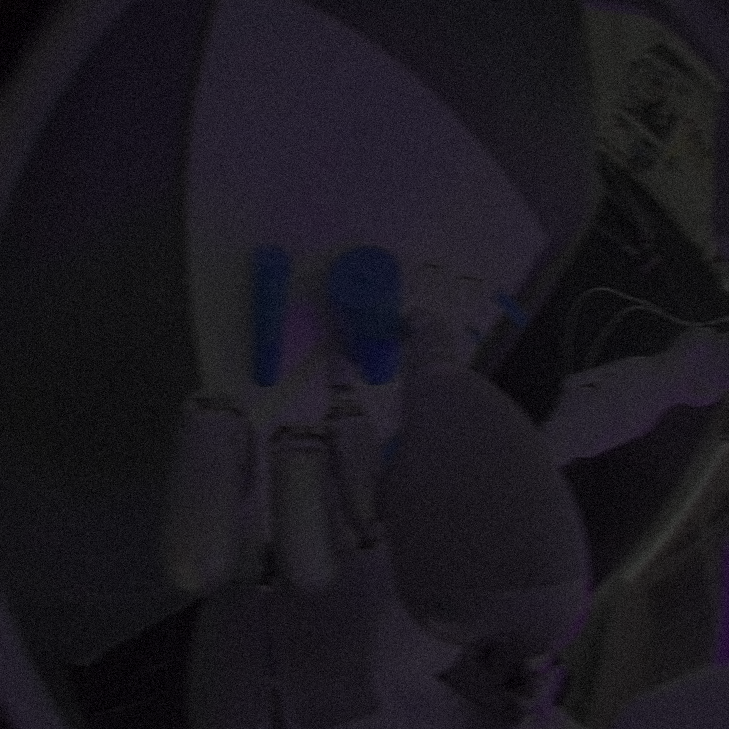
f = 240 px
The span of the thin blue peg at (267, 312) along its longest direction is 4.9 cm.
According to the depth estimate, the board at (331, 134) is 6.5 cm from the camera.
